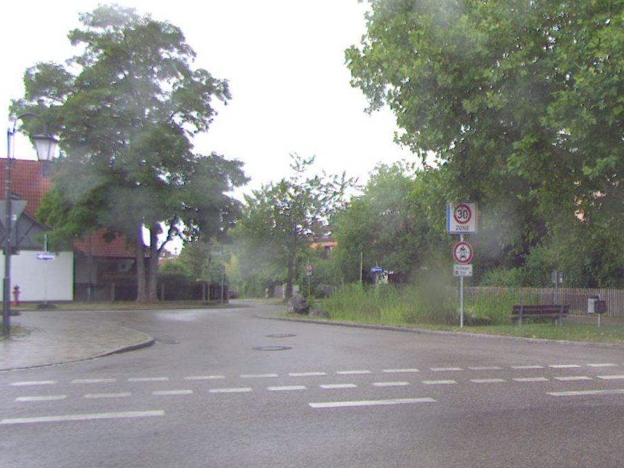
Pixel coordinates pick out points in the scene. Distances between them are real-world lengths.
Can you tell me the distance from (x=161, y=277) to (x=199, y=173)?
9.02 m

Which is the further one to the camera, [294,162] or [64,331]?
[294,162]

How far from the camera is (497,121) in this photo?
15525mm

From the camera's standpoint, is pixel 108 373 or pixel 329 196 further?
pixel 329 196

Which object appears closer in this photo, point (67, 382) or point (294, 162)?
point (67, 382)

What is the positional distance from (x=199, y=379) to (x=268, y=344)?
4.56 meters

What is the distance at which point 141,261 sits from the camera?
47.3 metres

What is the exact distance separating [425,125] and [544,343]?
5.36 meters

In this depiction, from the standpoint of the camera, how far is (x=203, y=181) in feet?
119

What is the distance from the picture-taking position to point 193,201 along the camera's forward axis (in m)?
37.8

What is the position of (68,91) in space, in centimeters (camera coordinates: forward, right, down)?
(3859, -1219, -698)

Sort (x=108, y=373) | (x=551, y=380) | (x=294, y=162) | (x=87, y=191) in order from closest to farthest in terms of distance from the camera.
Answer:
(x=551, y=380)
(x=108, y=373)
(x=87, y=191)
(x=294, y=162)

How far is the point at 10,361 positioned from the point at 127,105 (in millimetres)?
25423

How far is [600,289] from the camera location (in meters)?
24.2

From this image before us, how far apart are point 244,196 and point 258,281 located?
1960cm

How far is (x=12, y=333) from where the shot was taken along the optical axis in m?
15.2

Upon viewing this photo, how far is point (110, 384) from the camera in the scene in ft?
29.1

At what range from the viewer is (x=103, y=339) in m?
14.4

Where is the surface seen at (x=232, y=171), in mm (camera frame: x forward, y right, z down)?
(40306, -4273, -3313)

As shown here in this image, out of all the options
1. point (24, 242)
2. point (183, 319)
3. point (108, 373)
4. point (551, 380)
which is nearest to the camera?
point (551, 380)

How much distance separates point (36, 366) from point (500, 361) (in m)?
6.78

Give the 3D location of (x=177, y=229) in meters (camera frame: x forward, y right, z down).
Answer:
(41.99, -7.53, -0.22)

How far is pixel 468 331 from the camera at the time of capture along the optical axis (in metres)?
16.8
